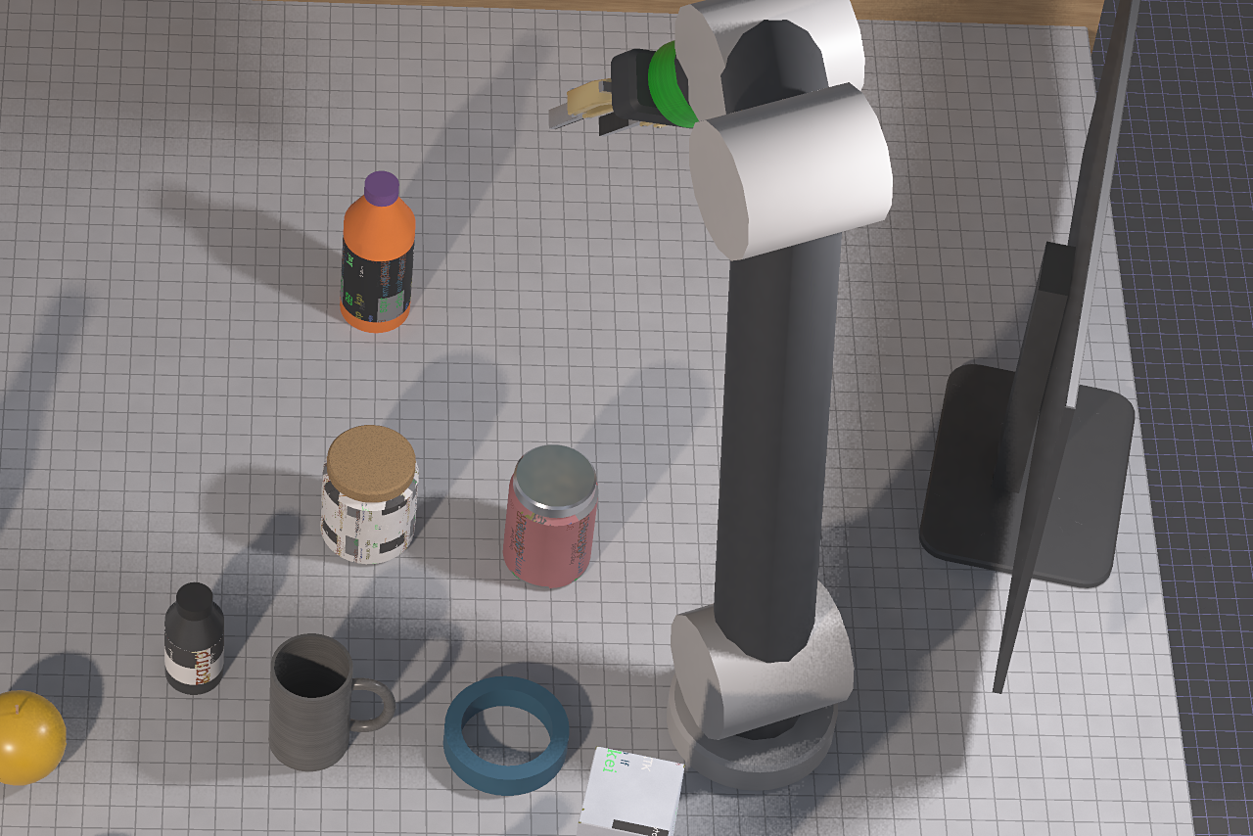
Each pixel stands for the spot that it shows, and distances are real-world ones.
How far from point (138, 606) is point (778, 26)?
2.497ft

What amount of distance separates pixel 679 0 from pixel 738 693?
878 mm

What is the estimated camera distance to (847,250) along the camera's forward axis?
4.041 m

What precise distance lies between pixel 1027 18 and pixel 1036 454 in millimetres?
673

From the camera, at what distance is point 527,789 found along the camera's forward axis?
11.944 feet

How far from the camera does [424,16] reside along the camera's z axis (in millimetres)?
4180

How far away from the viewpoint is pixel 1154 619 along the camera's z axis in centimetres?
380.8

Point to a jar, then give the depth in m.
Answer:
[550,516], 3.695 m

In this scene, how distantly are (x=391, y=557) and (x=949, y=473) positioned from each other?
500mm

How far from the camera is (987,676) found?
12.323 feet

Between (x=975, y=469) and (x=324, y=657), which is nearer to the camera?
(x=324, y=657)

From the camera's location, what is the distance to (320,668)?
3.634m

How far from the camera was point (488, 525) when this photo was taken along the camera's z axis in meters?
3.813

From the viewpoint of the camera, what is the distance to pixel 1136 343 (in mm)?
4900

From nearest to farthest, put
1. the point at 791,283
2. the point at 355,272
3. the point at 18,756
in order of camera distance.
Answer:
the point at 791,283
the point at 18,756
the point at 355,272

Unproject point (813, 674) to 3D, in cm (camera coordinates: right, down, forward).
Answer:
(15.2, 20.9, 359.4)

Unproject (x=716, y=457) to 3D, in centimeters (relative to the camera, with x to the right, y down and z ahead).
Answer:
(7.9, 3.5, 387.9)
